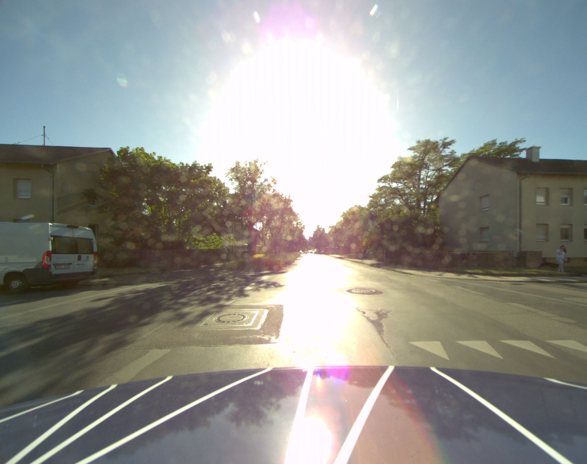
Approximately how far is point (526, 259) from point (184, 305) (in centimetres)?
2196

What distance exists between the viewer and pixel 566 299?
6.98m

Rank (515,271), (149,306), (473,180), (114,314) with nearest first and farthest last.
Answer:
1. (114,314)
2. (149,306)
3. (515,271)
4. (473,180)

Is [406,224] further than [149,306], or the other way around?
[406,224]

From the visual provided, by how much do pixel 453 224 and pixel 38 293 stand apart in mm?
30062

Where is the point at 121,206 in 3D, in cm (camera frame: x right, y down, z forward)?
(-1307, -190, 1951)

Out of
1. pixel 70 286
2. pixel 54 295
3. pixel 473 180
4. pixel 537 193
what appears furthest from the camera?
pixel 473 180

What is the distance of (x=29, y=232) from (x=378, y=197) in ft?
111

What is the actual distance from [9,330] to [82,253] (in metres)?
5.70

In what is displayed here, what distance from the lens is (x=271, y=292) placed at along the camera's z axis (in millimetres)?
8683

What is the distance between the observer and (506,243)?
1743 cm

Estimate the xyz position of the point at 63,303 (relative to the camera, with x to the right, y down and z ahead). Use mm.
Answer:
(-6871, 2176, 7586)

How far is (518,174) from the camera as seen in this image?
16.8 meters

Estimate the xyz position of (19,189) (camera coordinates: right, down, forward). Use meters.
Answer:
(-18.60, -2.81, 18.01)

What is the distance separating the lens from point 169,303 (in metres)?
7.22

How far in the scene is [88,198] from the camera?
18842 mm

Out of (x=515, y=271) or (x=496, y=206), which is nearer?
(x=515, y=271)

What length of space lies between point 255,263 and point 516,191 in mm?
20674

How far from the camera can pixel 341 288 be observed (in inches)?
363

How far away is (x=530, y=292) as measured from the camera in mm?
8272

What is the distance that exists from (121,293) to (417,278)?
14.1m

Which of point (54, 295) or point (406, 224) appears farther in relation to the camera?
point (406, 224)

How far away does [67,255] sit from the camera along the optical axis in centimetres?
963
